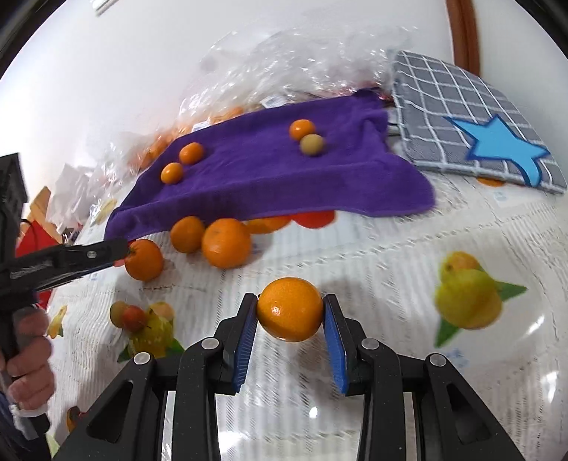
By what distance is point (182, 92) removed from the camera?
0.41m

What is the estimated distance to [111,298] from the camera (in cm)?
20.0

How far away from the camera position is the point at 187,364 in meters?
0.06

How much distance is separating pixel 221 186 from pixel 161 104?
0.46m

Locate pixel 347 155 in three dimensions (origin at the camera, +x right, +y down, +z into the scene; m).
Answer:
(0.070, -0.084, 0.242)

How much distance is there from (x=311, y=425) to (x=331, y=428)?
11 mm

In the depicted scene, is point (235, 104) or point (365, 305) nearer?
point (365, 305)

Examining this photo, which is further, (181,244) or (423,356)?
(181,244)

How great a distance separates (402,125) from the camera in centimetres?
23.9

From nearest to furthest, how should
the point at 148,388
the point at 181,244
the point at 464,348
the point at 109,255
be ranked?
the point at 148,388 → the point at 464,348 → the point at 109,255 → the point at 181,244

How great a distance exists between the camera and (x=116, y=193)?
38.7 centimetres

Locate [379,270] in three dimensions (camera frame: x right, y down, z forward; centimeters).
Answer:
(6.5, 2.7, 14.7)

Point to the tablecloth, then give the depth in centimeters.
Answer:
(397, 257), 14.9 centimeters

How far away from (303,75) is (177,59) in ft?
1.01

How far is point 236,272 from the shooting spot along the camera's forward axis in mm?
181

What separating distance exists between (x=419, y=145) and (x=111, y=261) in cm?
30.2

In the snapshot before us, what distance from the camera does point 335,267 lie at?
159 mm

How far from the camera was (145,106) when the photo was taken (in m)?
0.46

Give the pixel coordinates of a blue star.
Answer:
(483, 126)
